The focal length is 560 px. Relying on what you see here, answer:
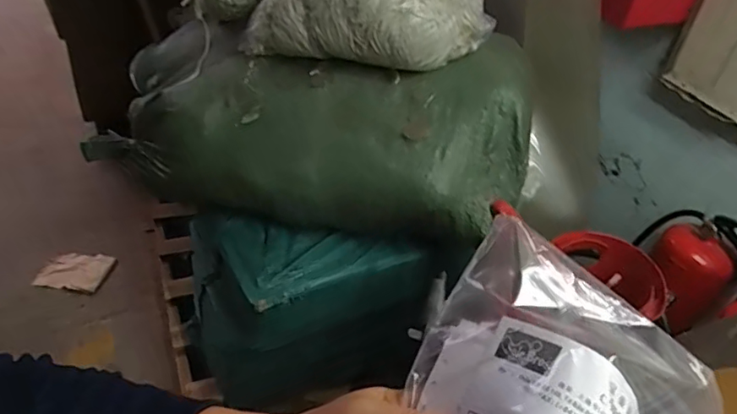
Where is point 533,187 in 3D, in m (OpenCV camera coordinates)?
(0.423, -0.051, 1.423)

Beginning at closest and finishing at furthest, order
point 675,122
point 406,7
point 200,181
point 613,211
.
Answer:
point 406,7 < point 200,181 < point 675,122 < point 613,211

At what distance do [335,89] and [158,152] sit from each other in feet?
1.183

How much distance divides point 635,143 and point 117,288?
1431 millimetres

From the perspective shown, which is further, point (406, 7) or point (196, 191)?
point (196, 191)

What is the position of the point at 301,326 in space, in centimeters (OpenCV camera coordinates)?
(-14.7, 26.2, 121.7)

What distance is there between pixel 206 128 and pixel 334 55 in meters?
0.271

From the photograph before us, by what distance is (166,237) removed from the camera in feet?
5.449

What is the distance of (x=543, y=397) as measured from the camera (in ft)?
0.815

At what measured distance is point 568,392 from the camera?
24.4 cm

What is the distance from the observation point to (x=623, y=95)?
132.9 centimetres

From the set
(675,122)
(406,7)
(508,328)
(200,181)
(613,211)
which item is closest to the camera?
(508,328)

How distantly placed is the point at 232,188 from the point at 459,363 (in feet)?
2.838

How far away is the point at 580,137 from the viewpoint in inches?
56.27

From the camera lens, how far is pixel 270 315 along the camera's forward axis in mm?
1209

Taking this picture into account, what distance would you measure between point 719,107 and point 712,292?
0.387 metres

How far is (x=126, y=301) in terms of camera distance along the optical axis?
154.7cm

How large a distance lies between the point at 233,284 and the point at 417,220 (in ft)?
1.335

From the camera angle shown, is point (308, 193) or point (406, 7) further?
point (308, 193)

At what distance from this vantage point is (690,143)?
1.249m

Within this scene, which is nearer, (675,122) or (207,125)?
(207,125)

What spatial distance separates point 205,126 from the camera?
1025mm

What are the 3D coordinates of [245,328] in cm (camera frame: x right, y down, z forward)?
(-27.2, 26.8, 122.8)
